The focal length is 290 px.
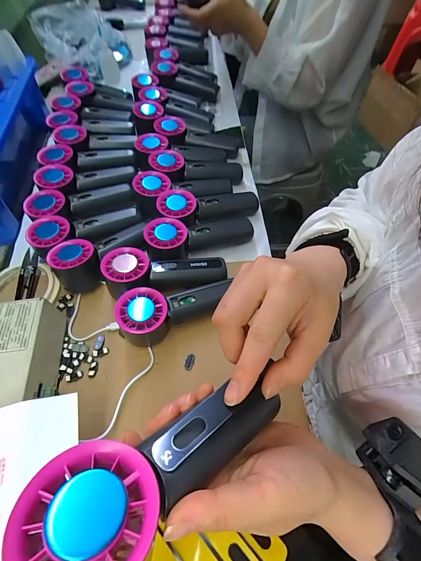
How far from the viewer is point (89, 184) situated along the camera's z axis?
18.69 inches

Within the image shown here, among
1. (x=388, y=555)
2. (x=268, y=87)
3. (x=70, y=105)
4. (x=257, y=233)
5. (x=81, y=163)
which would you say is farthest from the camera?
(x=268, y=87)

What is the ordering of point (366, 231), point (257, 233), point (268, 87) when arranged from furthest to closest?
point (268, 87)
point (257, 233)
point (366, 231)

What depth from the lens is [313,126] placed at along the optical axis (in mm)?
767

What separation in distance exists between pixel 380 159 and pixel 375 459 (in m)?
1.792

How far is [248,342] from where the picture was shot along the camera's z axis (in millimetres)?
168

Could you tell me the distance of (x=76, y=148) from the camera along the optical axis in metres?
0.493

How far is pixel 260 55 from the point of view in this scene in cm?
63.6

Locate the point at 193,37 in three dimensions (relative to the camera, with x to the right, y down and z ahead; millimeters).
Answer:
(-46, -672, 792)

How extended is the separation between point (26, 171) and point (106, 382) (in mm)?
503

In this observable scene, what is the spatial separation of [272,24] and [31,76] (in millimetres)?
537

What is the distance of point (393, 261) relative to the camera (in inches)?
10.29

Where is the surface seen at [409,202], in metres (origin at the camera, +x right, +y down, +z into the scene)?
(0.178, -0.069, 0.257)

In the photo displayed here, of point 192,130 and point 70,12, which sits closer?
point 192,130

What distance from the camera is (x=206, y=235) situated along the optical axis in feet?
1.339

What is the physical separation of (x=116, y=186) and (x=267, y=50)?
1.584ft

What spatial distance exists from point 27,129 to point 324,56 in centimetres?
63.3

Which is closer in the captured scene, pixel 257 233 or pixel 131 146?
pixel 257 233

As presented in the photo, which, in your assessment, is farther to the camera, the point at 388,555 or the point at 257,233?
the point at 257,233

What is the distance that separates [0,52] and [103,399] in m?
0.641

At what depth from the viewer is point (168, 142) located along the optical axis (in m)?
0.497

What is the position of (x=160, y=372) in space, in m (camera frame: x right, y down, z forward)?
(-0.059, 0.110, 0.344)

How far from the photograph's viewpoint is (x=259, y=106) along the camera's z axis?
0.728 meters
